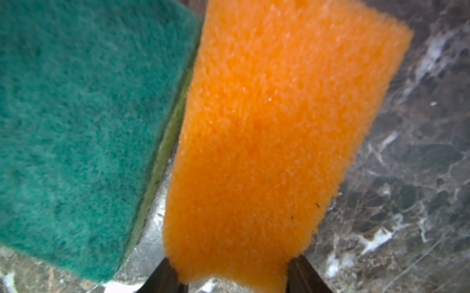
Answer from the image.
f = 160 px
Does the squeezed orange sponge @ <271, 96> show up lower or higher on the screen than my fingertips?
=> higher
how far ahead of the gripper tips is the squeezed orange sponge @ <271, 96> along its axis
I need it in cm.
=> 0.8 centimeters
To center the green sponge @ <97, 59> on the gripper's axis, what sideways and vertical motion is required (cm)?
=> left by 4.6 centimeters, up by 8.9 centimeters
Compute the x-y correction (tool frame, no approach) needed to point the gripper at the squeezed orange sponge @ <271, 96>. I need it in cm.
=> right by 1.7 centimeters, up by 7.6 centimeters
